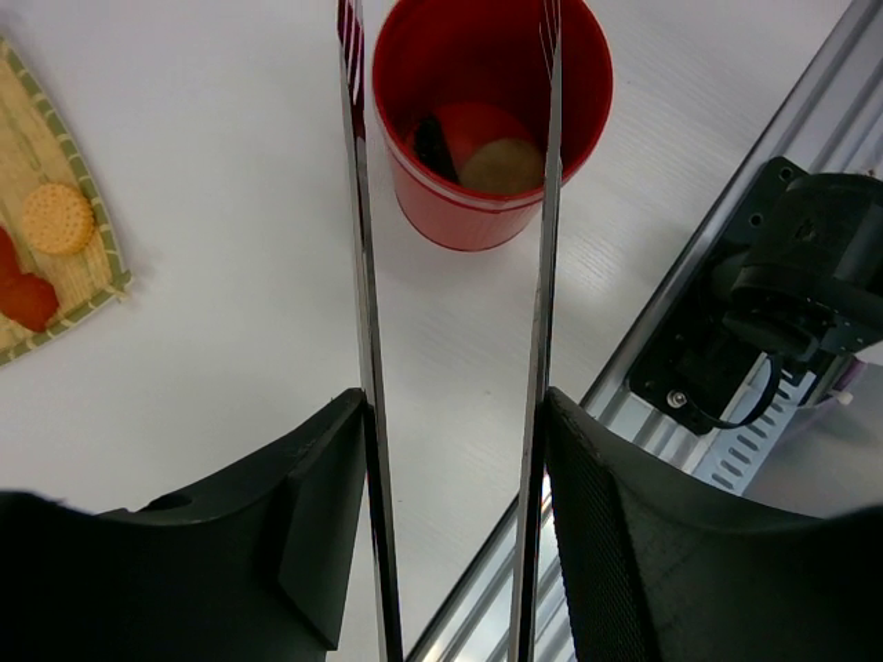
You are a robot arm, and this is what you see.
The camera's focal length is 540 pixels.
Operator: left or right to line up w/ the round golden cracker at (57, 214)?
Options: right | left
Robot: left
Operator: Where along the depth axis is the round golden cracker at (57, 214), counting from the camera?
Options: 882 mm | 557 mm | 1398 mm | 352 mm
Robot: 352 mm
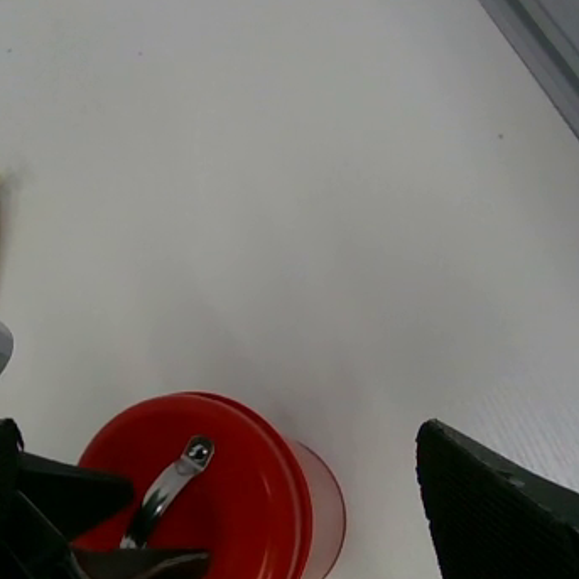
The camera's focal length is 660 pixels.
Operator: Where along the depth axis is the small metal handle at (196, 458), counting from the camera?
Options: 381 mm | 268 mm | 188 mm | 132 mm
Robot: 268 mm
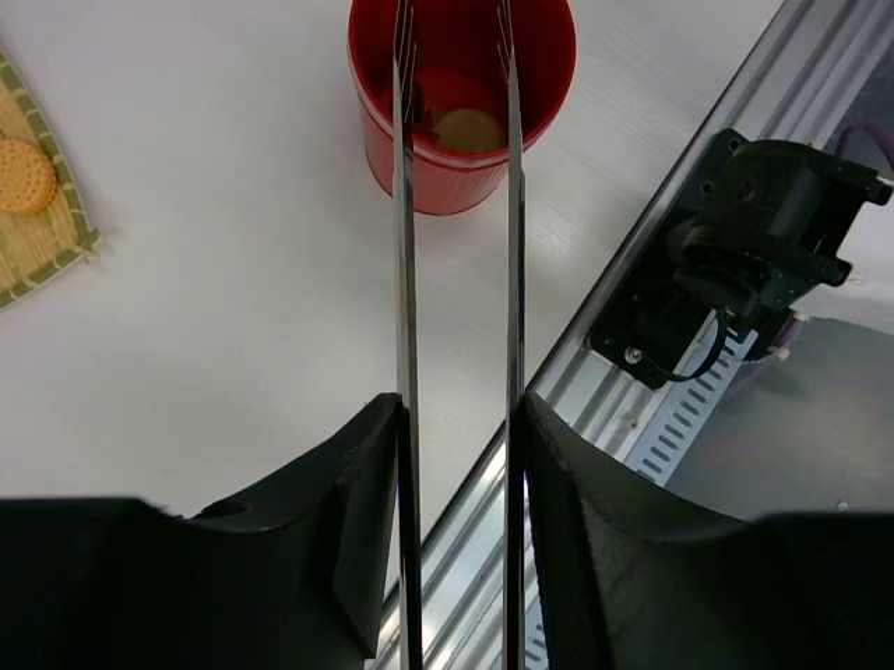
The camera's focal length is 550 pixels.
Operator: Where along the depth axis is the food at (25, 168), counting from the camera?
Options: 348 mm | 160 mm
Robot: 348 mm
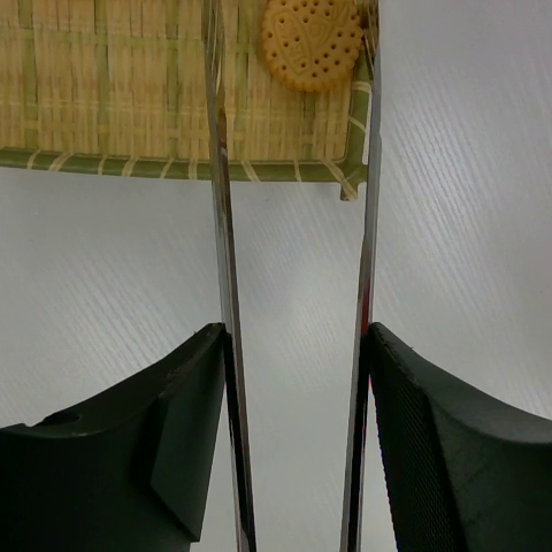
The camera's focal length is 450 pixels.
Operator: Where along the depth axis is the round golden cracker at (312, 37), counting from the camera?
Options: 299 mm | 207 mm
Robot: 207 mm
